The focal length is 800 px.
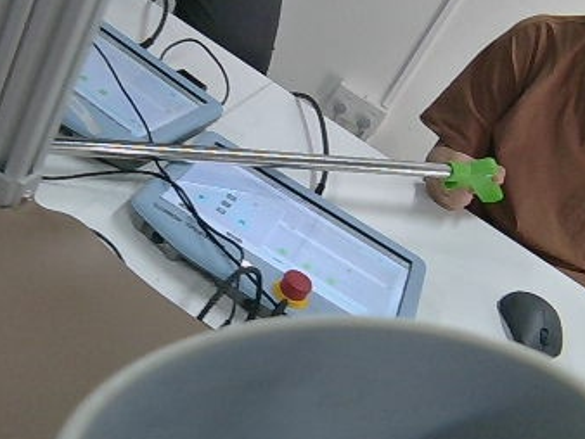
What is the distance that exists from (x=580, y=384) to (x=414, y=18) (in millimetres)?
2302

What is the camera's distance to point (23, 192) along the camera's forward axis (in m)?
0.53

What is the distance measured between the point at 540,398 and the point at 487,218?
1.32 meters

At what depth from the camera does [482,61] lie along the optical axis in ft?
4.65

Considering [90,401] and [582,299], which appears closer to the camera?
[90,401]

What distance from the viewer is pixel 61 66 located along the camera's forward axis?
47.4 cm

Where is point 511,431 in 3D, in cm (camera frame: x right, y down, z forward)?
(4.0, 3.9, 14.8)

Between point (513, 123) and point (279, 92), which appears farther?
point (513, 123)

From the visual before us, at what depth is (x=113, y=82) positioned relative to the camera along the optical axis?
903 mm

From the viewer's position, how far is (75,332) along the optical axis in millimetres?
481

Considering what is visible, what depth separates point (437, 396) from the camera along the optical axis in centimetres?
15.6

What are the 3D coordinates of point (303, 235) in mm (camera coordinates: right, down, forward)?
(12, 17, 846)

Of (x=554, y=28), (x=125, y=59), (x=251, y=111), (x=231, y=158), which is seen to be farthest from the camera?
(x=554, y=28)

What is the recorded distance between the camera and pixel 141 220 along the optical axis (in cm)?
77.3

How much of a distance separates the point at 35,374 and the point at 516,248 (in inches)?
33.96

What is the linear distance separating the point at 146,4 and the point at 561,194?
0.77 metres

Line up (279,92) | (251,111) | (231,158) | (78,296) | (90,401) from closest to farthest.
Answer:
(90,401), (78,296), (231,158), (251,111), (279,92)

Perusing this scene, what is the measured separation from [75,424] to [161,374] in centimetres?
1.7

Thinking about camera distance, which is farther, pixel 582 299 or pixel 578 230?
pixel 578 230

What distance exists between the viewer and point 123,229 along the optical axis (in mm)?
752

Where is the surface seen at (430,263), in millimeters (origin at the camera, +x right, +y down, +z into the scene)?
(171, 55, 1003)

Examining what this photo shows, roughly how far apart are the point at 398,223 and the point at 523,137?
44.3 centimetres

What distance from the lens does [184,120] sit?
910 millimetres
